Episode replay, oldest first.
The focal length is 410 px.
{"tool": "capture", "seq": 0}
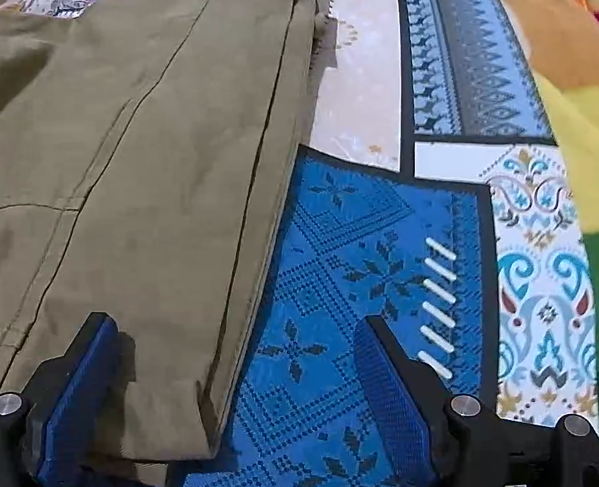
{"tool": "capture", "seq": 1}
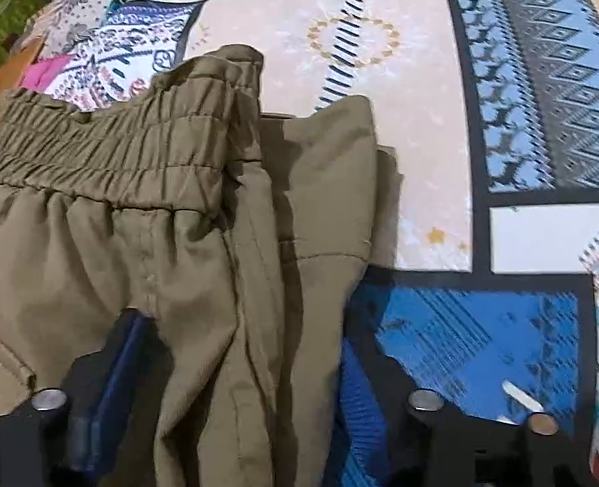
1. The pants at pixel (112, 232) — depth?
The pants at pixel (112, 232) sits about 0.132 meters away.
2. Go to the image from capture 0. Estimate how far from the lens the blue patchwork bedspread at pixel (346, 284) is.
0.151 meters, roughly.
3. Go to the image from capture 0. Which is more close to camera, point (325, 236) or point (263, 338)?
Point (263, 338) sits closer.
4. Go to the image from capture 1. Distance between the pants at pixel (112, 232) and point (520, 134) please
0.164 meters
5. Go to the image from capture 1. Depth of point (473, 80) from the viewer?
Approximately 0.177 meters.
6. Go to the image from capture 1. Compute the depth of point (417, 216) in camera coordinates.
It's about 0.149 meters away.
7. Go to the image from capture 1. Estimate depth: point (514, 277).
0.126 meters or so.
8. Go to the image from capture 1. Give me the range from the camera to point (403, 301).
About 0.131 meters.
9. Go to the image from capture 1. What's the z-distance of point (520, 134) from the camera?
Roughly 0.152 meters from the viewpoint.
